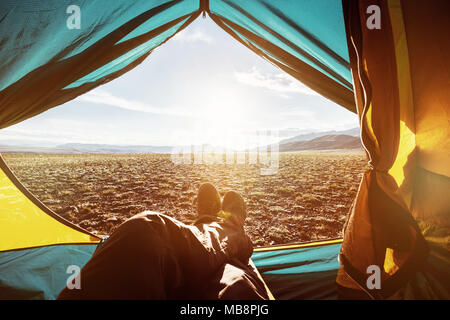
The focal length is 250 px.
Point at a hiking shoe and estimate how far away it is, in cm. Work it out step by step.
Position in the image: (208, 200)
Opposite edges: (207, 183), (209, 215)
Apparent size = √((209 - 207)² + (215 - 183)²) = 32 px
Real size ≈ 20.0 cm
Depth = focal length · real size / apparent size = 250 · 20.0 / 32 = 156.2 cm
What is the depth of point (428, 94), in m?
0.996
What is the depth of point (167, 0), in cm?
122.8
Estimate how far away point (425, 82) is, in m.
1.000
